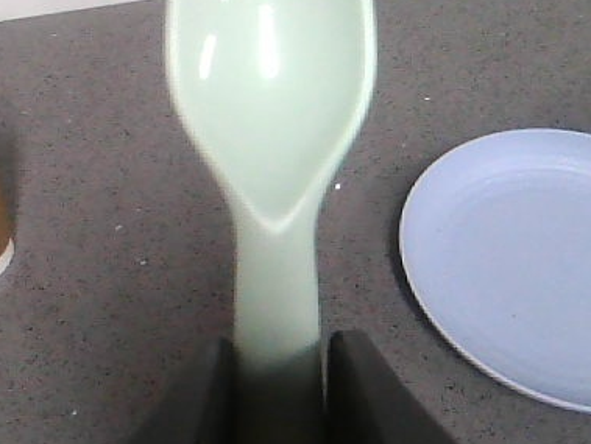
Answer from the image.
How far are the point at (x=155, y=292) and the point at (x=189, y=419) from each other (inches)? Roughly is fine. 17 inches
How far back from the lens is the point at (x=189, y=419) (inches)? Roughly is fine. 4 inches
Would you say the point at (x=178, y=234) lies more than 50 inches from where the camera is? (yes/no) no
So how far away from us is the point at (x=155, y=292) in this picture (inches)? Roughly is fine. 20 inches
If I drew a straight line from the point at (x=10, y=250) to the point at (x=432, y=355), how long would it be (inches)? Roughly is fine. 12 inches
